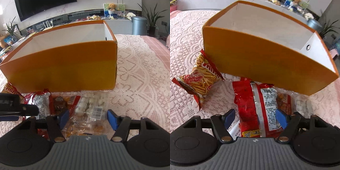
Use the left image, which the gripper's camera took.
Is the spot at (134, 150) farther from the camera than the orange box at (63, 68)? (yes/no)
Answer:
No.
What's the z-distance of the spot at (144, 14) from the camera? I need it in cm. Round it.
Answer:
Around 122 centimetres.
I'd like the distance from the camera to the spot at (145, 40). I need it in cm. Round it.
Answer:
Around 39 centimetres.
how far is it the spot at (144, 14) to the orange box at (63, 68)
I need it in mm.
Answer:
Around 2034 millimetres.
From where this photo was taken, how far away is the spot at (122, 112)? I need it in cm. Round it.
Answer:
Around 18 centimetres.
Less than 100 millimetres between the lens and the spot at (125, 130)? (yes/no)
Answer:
Yes.
